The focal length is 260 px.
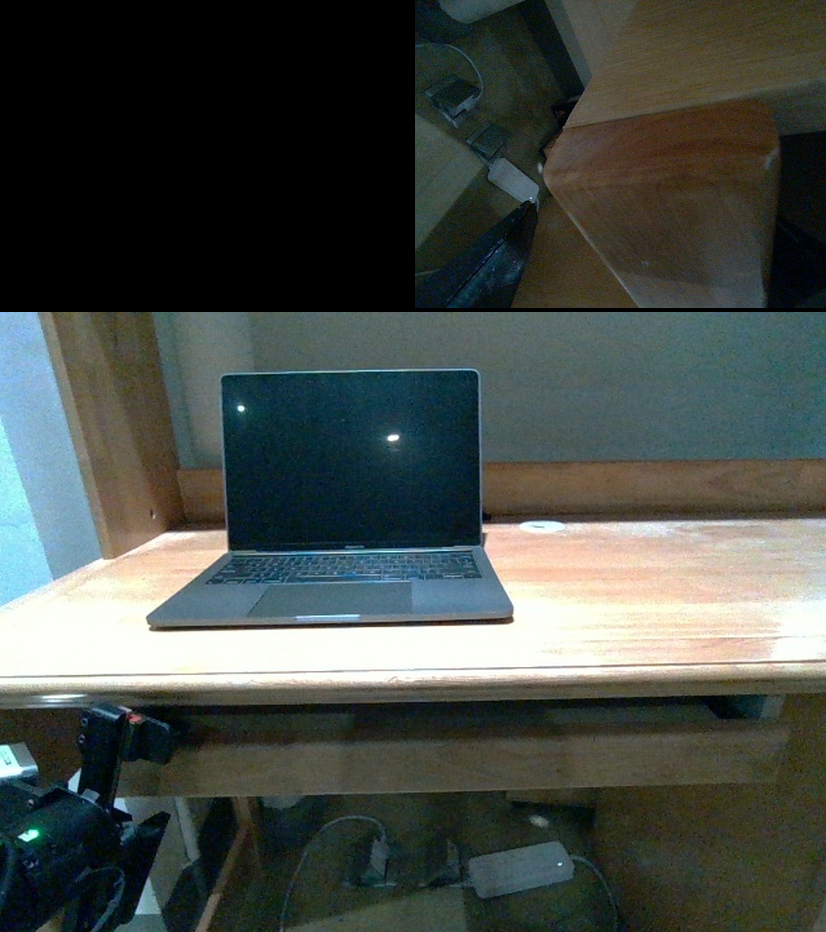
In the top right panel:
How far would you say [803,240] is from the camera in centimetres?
7.6

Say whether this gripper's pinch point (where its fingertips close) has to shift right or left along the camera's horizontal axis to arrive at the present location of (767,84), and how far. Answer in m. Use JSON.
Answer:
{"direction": "right", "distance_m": 0.023}

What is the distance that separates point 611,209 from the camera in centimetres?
6.0

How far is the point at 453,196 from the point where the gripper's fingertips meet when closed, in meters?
0.716

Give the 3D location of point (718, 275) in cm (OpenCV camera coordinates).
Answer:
(2.7, 3.3, 7.1)

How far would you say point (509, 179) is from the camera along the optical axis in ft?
2.744

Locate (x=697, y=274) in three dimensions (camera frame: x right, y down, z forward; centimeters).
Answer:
(2.2, 3.4, 7.3)

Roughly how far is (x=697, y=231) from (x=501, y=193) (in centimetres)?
85.7

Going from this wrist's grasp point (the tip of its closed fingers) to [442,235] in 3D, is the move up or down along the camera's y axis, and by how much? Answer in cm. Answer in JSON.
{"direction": "down", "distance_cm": 17.1}

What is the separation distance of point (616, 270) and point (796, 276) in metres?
0.054

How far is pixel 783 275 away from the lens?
0.261ft

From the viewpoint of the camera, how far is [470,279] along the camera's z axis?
0.064 m

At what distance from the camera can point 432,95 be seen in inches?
24.18

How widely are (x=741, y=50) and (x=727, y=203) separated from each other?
1.75 inches

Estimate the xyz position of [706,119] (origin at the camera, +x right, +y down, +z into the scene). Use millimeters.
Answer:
(19, -9, 57)

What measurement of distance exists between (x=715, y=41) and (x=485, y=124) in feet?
2.646

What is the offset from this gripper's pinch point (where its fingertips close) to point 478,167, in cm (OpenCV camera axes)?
(-41.9, 0.8, 63.4)

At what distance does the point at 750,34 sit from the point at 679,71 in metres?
0.024

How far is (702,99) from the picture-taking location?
6.1cm

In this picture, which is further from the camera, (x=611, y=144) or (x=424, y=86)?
(x=424, y=86)

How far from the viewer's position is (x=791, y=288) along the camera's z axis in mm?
77

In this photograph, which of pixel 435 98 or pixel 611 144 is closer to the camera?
pixel 611 144

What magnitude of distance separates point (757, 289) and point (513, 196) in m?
0.873

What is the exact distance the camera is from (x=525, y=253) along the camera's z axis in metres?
0.091

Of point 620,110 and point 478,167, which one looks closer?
point 620,110
